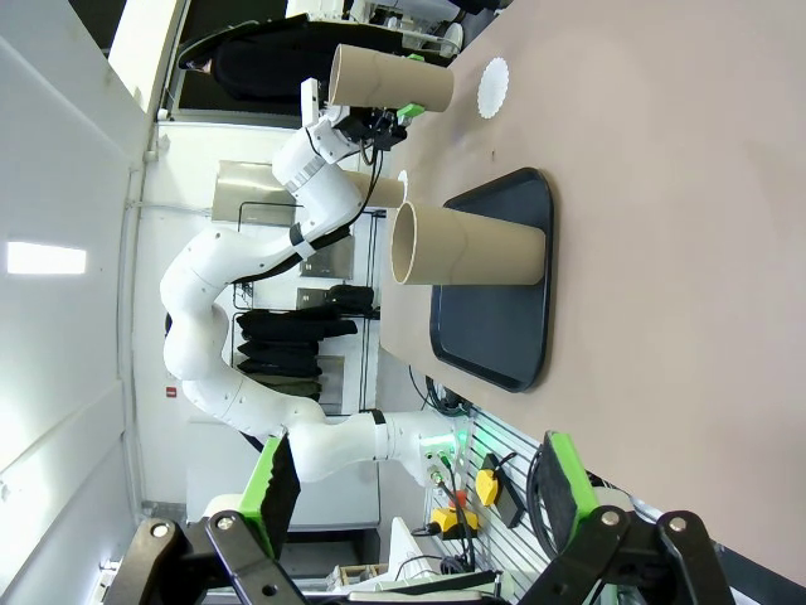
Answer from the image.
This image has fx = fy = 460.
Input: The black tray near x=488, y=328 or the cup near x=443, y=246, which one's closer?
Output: the cup
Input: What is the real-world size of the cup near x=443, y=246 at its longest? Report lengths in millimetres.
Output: 168 mm
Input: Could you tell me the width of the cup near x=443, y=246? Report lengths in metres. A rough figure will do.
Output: 0.07 m
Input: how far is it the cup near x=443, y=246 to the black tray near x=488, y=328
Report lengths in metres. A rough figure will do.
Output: 0.21 m
